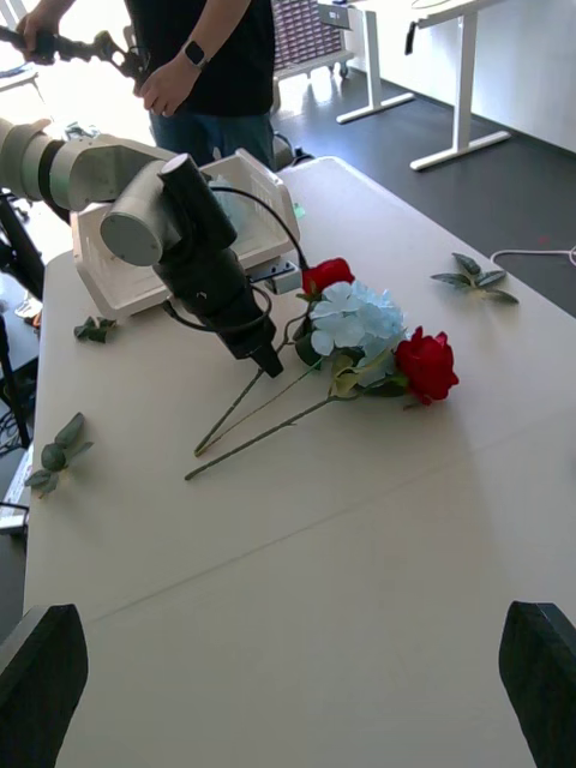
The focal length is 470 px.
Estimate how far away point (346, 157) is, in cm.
299.3
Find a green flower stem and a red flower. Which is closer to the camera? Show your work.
Green flower stem: pixel (293, 420), depth ~ 58.3 cm
Red flower: pixel (429, 366), depth ~ 51.9 cm
Depths: 51.9 < 58.3
Closer to the camera: red flower
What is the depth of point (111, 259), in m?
0.957
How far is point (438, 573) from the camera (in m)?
0.424
